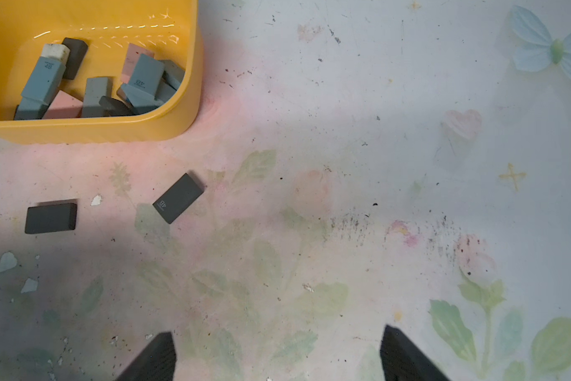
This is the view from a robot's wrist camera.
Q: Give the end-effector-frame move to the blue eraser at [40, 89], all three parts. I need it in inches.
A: Left 9.5 inches, up 1.4 inches, forward 9.3 inches
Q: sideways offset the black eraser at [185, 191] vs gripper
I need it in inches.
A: Left 3.4 inches
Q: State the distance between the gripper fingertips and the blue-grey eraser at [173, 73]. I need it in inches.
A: About 11.0 inches
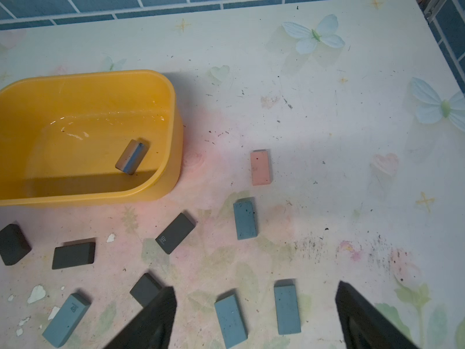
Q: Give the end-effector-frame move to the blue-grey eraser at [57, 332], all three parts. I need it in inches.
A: Left 8.6 inches, down 6.0 inches, forward 2.4 inches
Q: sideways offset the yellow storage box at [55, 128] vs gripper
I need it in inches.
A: Left 12.2 inches
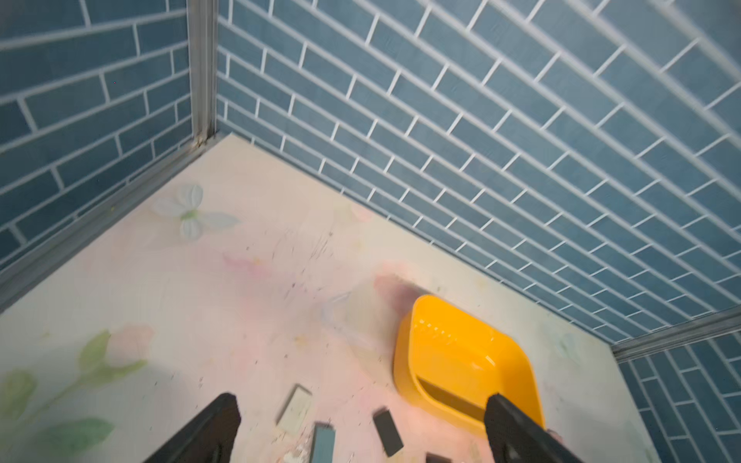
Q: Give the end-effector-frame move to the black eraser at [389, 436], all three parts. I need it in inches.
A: Right 1.3 inches, down 11.0 inches, forward 5.3 inches
